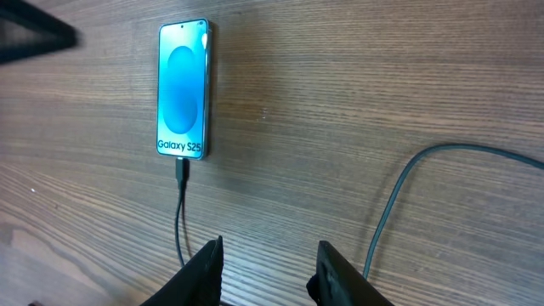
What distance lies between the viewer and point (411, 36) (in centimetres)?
21.2

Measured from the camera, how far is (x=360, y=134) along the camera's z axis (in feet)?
0.758

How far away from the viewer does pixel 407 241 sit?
8.66 inches

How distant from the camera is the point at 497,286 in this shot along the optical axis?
0.197 meters

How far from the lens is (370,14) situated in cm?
22.3

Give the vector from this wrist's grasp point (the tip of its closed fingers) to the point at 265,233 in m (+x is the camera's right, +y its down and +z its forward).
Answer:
(-0.003, 0.045, 0.179)

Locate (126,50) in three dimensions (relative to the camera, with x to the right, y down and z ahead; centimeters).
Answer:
(-17.9, -12.7, 34.2)

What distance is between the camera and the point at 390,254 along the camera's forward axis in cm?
22.6

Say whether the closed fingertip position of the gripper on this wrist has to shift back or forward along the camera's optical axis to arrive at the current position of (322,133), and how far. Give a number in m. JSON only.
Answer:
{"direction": "forward", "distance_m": 0.150}

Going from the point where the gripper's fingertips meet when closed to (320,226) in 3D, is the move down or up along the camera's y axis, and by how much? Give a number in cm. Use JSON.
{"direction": "down", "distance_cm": 3.2}

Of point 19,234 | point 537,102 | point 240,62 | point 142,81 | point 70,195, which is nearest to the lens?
point 537,102

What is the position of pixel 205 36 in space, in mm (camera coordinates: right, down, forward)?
(-65, -118, 281)

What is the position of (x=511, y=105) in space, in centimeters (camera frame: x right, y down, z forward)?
(16.7, -3.2, 18.9)

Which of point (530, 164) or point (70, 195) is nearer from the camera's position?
point (530, 164)

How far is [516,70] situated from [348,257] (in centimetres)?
18.6

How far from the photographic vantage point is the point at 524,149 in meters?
0.187

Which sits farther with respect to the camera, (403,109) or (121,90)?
(121,90)

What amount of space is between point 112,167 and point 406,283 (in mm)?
360

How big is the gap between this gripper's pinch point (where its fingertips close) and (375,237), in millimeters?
165

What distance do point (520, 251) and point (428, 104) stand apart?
119 mm

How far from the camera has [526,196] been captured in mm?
188

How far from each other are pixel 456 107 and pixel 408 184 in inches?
2.61

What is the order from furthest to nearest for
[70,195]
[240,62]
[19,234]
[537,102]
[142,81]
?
[19,234] → [70,195] → [142,81] → [240,62] → [537,102]

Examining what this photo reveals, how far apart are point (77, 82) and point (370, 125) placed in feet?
1.297

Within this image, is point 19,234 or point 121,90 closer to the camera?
point 121,90

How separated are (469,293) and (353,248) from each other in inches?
3.44

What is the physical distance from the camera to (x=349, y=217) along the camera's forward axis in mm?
238
